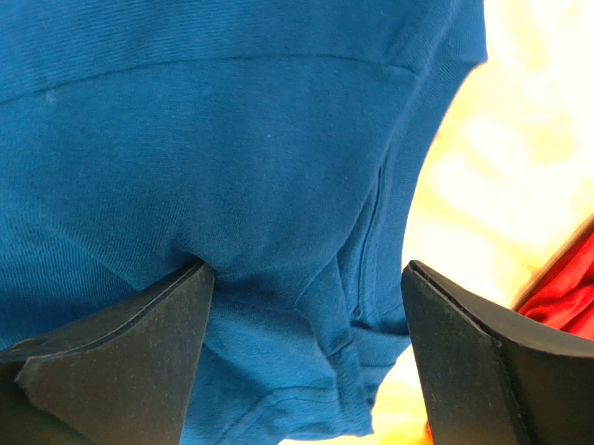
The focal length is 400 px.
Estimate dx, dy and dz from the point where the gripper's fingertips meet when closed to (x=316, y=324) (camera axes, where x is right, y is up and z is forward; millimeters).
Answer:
(6, -28, 26)

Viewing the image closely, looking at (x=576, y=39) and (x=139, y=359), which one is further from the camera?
(x=576, y=39)

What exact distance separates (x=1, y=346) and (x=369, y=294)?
0.462ft

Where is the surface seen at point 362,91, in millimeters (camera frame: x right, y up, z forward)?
(24, 48, 145)

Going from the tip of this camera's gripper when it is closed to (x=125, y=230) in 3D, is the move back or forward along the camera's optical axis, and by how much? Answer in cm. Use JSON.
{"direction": "back", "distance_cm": 1.8}

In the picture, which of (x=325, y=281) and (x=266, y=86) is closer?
(x=266, y=86)

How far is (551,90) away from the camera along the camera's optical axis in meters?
0.19

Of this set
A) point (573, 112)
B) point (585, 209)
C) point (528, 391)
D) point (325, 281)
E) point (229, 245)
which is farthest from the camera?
point (585, 209)

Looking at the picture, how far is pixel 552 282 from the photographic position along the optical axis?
0.26 meters

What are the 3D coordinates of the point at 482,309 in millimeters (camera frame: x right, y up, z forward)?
(44, -21, 93)

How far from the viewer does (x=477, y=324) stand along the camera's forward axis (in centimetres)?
8.3

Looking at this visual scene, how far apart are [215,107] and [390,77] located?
65 millimetres

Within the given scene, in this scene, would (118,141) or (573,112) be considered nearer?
(118,141)

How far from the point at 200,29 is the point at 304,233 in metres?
0.08

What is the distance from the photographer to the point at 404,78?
0.487 feet

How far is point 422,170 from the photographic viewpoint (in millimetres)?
177

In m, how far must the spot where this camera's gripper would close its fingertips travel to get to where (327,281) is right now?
0.02

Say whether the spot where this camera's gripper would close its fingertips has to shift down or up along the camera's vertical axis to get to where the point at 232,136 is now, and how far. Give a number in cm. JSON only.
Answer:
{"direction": "up", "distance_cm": 4.6}

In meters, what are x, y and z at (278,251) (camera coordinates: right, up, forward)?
(-0.007, -0.011, 0.153)

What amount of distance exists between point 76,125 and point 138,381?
0.08 m

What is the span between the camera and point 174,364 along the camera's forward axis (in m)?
0.11

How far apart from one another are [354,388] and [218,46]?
0.17 meters

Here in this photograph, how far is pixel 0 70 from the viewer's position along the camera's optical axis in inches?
4.18

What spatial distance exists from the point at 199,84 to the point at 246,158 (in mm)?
28

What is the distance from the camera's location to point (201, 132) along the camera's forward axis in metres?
0.13

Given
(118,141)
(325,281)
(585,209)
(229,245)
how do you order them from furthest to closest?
(585,209)
(325,281)
(229,245)
(118,141)

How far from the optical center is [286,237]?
15.2 centimetres
